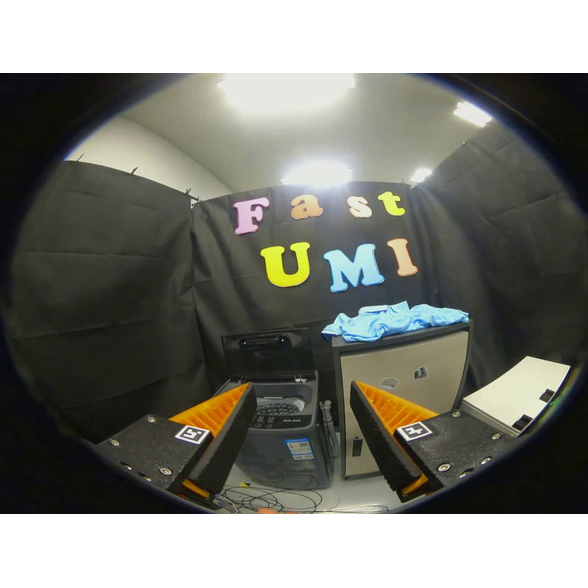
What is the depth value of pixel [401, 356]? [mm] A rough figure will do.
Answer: approx. 417 mm
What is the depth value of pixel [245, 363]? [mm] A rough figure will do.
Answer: approx. 766 mm
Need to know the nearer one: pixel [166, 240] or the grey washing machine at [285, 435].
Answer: the grey washing machine at [285, 435]
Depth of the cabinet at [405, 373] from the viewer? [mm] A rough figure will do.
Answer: approx. 420 mm
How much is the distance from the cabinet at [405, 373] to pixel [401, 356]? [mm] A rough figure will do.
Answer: approx. 64 mm
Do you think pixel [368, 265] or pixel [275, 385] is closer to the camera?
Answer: pixel [275, 385]
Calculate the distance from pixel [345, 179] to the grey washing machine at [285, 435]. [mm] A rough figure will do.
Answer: approx. 1942 mm
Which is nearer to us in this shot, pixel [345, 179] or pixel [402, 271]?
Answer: pixel [402, 271]
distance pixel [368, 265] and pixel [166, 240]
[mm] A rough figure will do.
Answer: approx. 1221 mm
